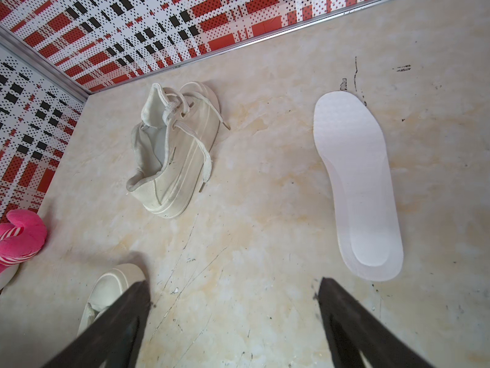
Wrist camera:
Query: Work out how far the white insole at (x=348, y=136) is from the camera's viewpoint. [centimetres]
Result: Around 28.7 centimetres.
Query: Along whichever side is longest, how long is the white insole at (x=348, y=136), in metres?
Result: Best guess, 0.247 metres.
